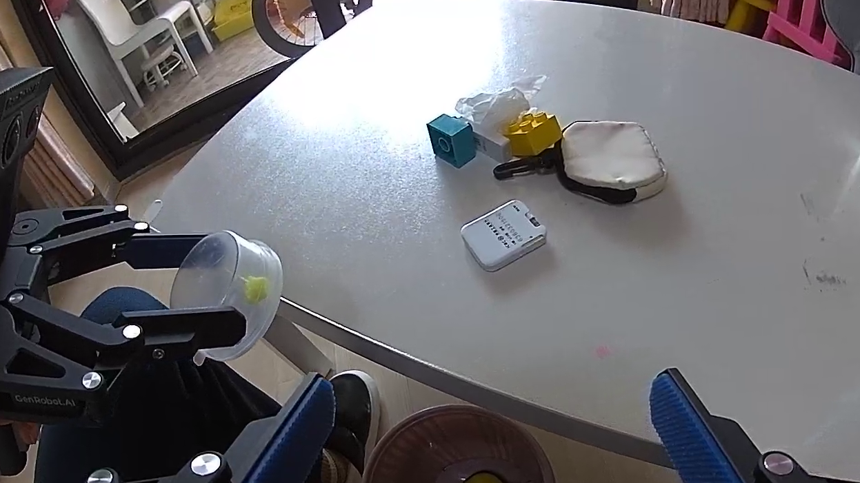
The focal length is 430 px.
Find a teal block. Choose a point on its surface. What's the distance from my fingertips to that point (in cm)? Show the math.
Where the fingertips would meet: at (493, 380), depth ≈ 12.9 cm
Teal block: at (453, 135), depth ≈ 30.3 cm
Ahead = object depth - fingertip depth = 30.3 - 12.9 = 17.4 cm
Right of the fingertips ≈ -2.8 cm
Down from the fingertips ≈ -13.1 cm
Distance = √(ahead² + right² + down²) = √(17.4² + (-2.8)² + (-13.1)²) = 22.0 cm
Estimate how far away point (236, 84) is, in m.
1.249
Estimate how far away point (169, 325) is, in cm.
12.4
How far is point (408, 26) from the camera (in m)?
0.531
